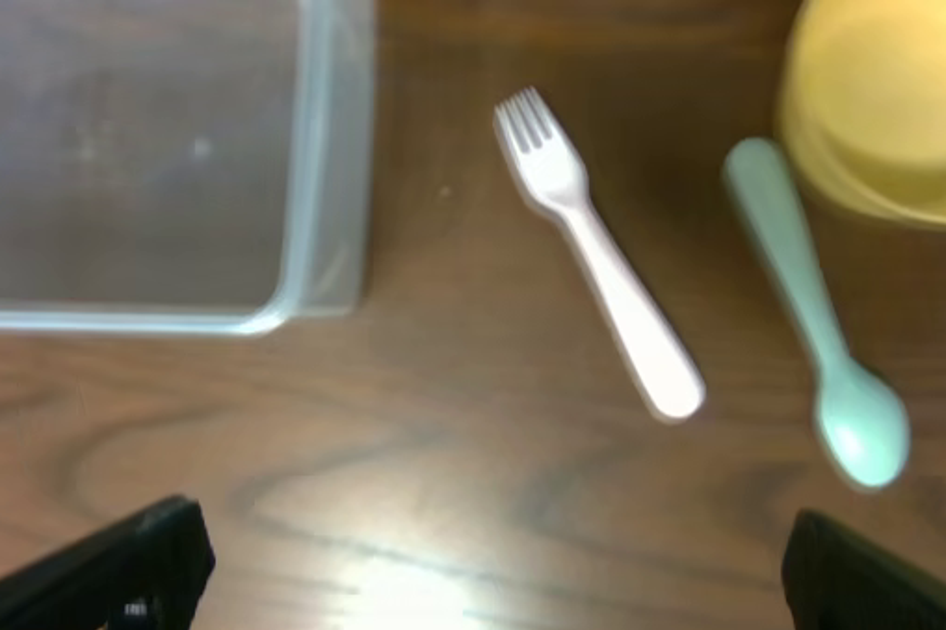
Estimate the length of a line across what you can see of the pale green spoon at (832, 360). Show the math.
Real span ≈ 15.8 cm
Endpoints: (730, 151), (891, 480)
Apparent span = √((891 - 730)² + (480 - 151)²) = 366 px
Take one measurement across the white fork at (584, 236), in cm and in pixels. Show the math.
Real span ≈ 16.6 cm
Endpoints: (509, 100), (685, 419)
Apparent span = √((685 - 509)² + (419 - 100)²) = 364 px
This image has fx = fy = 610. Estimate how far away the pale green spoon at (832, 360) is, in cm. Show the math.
Distance = focal length × real span / apparent span = 610 × 15.8 / 366 = 26.3 cm
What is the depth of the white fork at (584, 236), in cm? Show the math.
Distance = focal length × real span / apparent span = 610 × 16.6 / 364 = 27.8 cm
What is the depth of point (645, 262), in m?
0.27
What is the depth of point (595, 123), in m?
0.28
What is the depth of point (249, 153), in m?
0.29
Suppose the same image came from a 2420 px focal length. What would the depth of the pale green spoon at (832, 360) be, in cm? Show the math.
Distance = focal length × real span / apparent span = 2420 × 15.8 / 366 = 104.5 cm
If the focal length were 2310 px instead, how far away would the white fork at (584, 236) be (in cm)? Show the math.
Distance = focal length × real span / apparent span = 2310 × 16.6 / 364 = 105.3 cm
